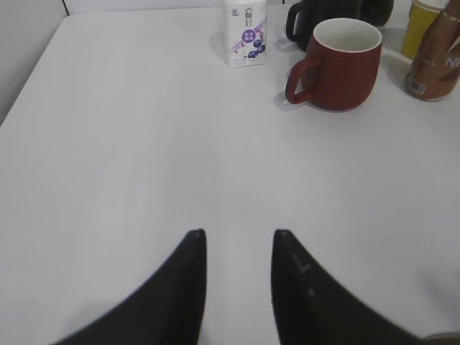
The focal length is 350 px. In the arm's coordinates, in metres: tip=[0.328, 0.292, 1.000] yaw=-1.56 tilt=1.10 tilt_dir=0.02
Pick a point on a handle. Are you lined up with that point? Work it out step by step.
Handle: pixel (299, 70)
Spot straight below the gripper: below the image
Error right in the image ~ 0.073 m
Error up in the image ~ 0.295 m
Image right, in the arm's axes = (cos(yaw), sin(yaw)) = (cos(-1.56), sin(-1.56)) = (0.011, -1.000)
Image up, in the arm's axes = (-sin(yaw), cos(yaw)) = (1.000, 0.011)
Move = error right * image right + error up * image up = 0.073 * (0.011, -1.000) + 0.295 * (1.000, 0.011) = (0.296, -0.070) m
Target = tip + move = (0.328, 0.292) + (0.296, -0.070) = (0.624, 0.222) m
Distance to move = sqrt(0.296**2 + (-0.070)**2) = 0.304 m
Lined up (within 0.02 m)? 0.304 >= 0.02, so no
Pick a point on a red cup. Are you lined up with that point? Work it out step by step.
Red cup: pixel (338, 71)
Spot straight below the gripper: below the image
Error right in the image ~ 0.115 m
Error up in the image ~ 0.288 m
Image right, in the arm's axes = (cos(yaw), sin(yaw)) = (cos(-1.56), sin(-1.56)) = (0.011, -1.000)
Image up, in the arm's axes = (-sin(yaw), cos(yaw)) = (1.000, 0.011)
Move = error right * image right + error up * image up = 0.115 * (0.011, -1.000) + 0.288 * (1.000, 0.011) = (0.289, -0.112) m
Target = tip + move = (0.328, 0.292) + (0.289, -0.112) = (0.617, 0.180) m
Distance to move = sqrt(0.289**2 + (-0.112)**2) = 0.310 m
Lined up (within 0.02 m)? 0.310 >= 0.02, so no
